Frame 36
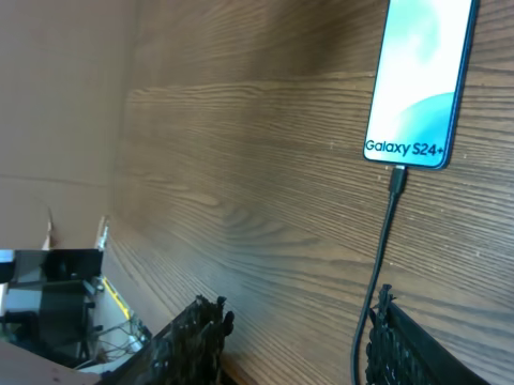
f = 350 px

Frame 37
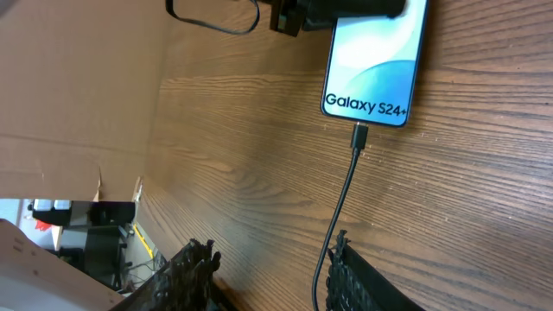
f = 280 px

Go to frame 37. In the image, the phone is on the right.
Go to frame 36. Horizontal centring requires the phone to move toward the left.
